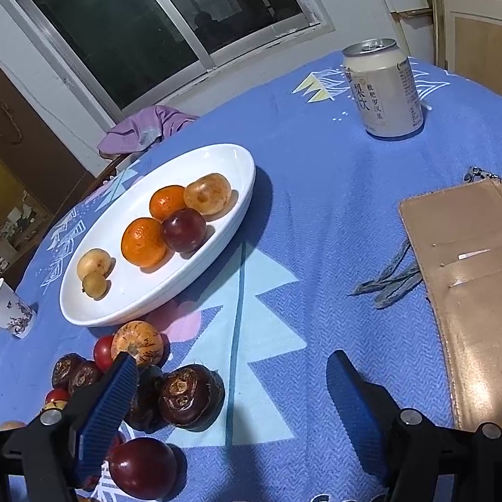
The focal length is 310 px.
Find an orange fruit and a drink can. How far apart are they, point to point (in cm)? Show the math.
Orange fruit: at (144, 247), depth: about 26.9 cm
Drink can: at (379, 73), depth: about 19.5 cm
Offset across the image: about 24.9 cm
Depth offset = 26.9 - 19.5 = 7.4 cm
Distance = sqrt(offset across the image^2 + depth offset^2) = sqrt(24.9^2 + 7.4^2) = 26.0 cm
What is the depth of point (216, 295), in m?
0.234
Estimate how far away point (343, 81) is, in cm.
36.8
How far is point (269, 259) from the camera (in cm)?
22.9
